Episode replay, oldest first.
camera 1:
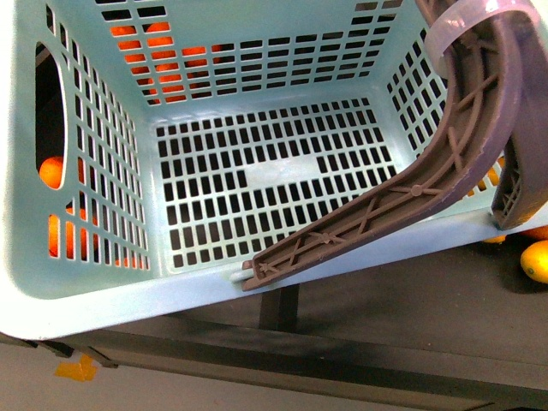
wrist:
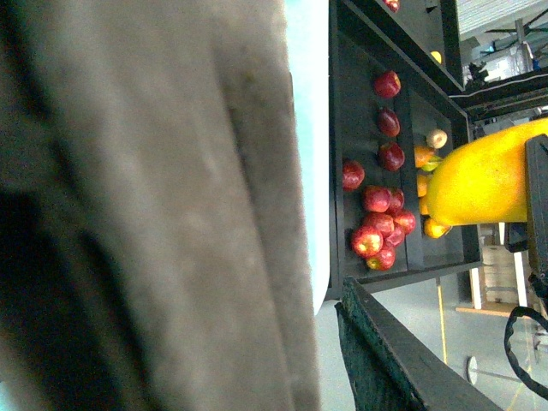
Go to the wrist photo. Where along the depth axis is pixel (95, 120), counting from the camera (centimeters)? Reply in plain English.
Pixel (95, 120) has a depth from the camera of 9.3 centimetres.
